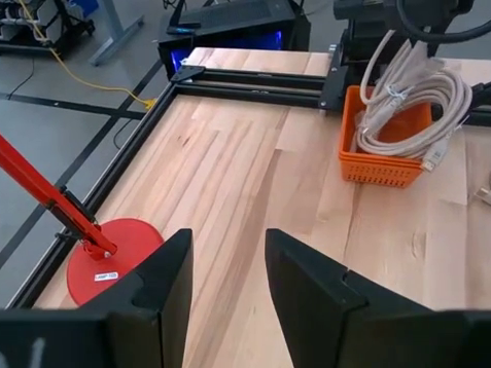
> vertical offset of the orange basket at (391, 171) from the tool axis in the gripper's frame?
down by 7.7 cm
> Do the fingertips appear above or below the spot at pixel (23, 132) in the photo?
below
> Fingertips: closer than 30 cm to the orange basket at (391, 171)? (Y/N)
N
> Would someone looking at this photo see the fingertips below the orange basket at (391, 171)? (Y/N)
Y
